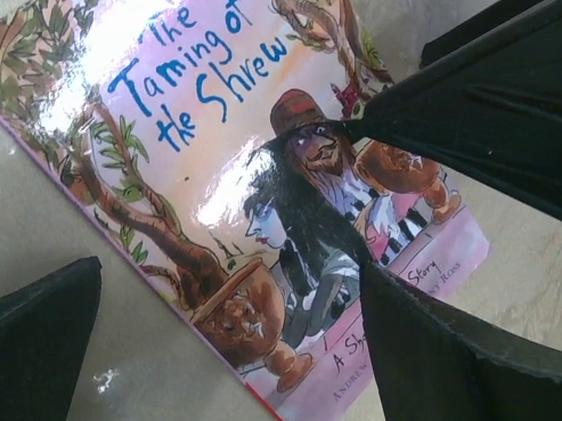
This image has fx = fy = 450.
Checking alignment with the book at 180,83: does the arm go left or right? Left.
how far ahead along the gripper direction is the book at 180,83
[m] 0.054m.
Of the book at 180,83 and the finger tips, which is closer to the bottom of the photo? The finger tips.
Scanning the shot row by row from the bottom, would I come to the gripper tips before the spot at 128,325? No.
